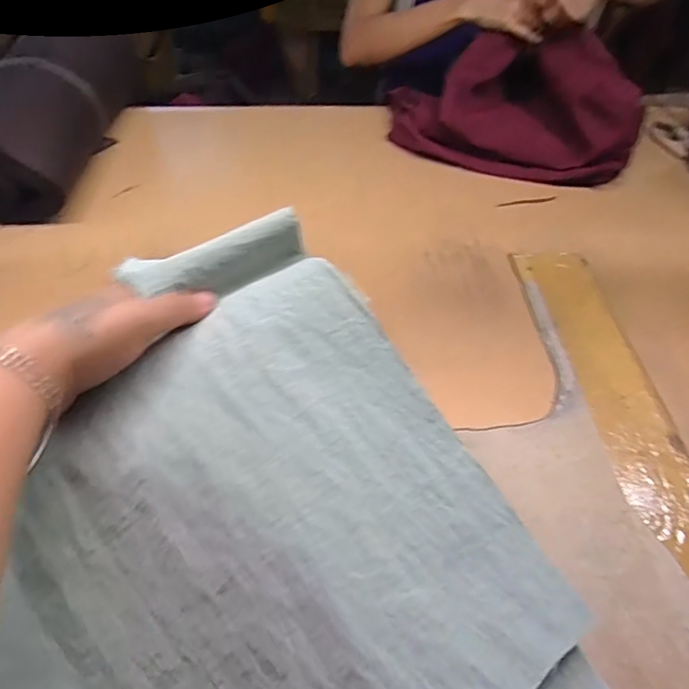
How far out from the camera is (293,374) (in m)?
0.247

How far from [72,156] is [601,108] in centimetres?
71.4

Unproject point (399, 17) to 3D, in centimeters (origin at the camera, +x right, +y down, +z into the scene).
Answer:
(9.1, -54.1, 81.7)

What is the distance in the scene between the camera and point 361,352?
26.1cm

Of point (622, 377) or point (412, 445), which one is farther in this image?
point (622, 377)

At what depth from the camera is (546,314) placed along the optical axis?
1.759 feet

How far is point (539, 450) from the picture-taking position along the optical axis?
1.416 ft

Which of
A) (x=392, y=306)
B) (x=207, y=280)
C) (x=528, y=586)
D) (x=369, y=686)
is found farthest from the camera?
(x=392, y=306)

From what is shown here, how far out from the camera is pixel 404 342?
1.726ft

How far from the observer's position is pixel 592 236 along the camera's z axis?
0.790 meters

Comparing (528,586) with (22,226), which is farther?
(22,226)

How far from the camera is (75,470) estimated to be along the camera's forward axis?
0.798ft

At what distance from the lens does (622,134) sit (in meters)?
0.683

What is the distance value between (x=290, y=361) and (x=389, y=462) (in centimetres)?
7.0

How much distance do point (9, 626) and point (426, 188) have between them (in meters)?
0.665

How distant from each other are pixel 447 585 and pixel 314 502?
6.5 cm

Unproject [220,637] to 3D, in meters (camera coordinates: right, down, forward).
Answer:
(-0.052, 0.124, 0.208)

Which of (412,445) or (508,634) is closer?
(508,634)

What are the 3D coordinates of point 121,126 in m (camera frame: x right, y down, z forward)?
(-0.349, -0.340, 0.770)

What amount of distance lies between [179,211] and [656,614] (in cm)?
64.1

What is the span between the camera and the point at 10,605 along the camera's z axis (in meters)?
0.235

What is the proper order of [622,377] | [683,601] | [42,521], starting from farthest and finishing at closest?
[622,377], [683,601], [42,521]

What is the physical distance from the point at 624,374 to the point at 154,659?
18.11 inches
